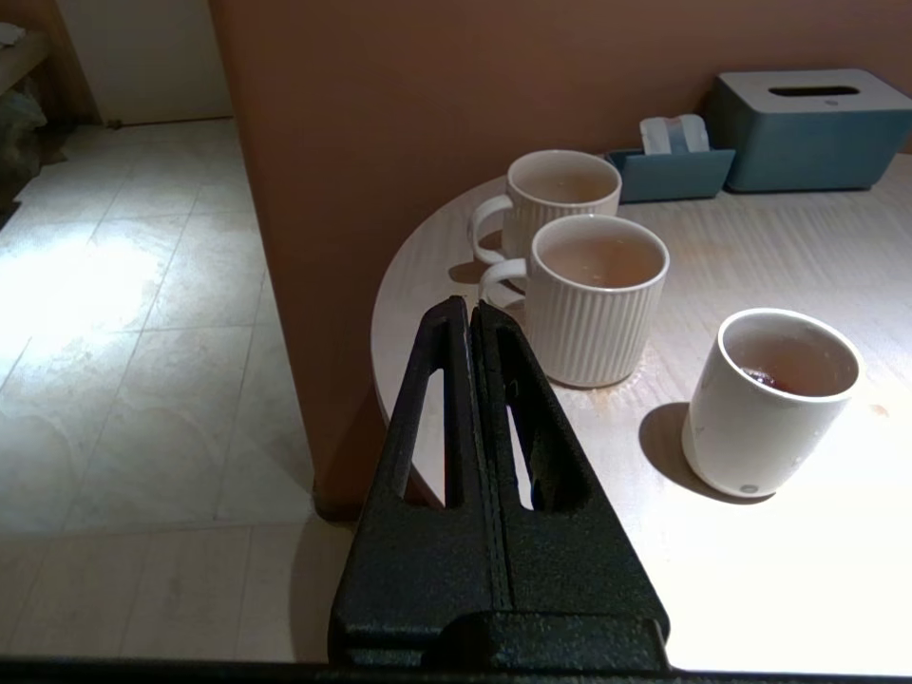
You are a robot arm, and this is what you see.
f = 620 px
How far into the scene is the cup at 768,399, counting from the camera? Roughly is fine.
Around 33 centimeters.

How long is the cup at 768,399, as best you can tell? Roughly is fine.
Around 12 centimeters.

